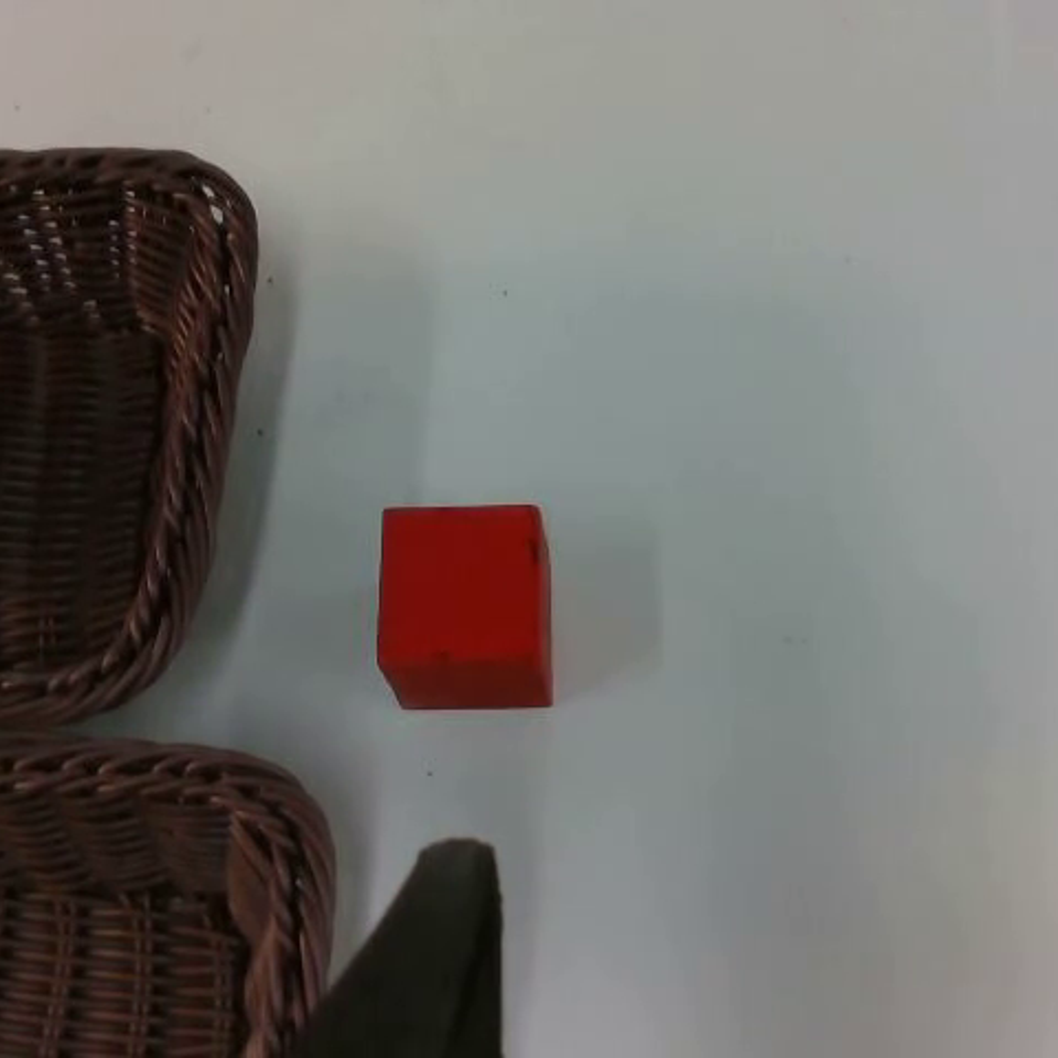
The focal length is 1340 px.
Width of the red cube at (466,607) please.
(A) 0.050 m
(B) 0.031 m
(A) 0.050 m

